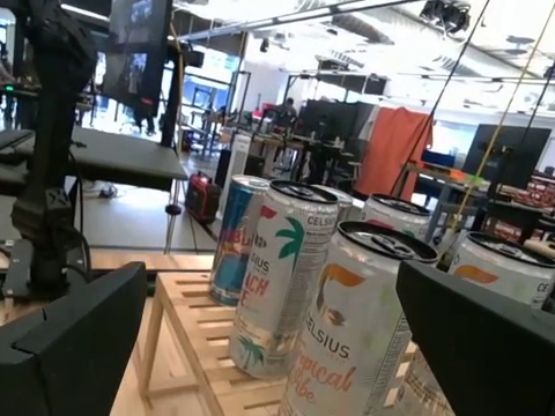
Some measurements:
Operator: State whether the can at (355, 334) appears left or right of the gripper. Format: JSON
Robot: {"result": "right"}
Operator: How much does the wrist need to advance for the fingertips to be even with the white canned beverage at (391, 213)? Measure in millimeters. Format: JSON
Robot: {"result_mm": 203}
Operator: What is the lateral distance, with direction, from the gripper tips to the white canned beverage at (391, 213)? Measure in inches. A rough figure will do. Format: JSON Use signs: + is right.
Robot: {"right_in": 5}
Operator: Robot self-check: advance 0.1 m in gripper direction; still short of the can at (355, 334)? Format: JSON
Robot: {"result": false}
